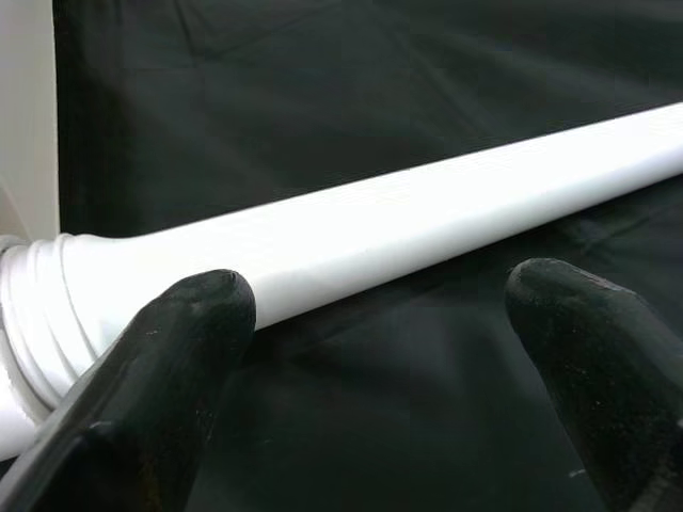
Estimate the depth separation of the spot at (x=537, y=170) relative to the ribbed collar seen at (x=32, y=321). 6.5 cm
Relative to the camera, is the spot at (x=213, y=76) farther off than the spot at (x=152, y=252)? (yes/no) yes
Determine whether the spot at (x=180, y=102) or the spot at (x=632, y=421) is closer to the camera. the spot at (x=632, y=421)
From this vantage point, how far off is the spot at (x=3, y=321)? 9.9 cm
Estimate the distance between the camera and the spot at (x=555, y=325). 8.0 cm
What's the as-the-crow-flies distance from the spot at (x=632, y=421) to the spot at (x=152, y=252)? 11.3 cm
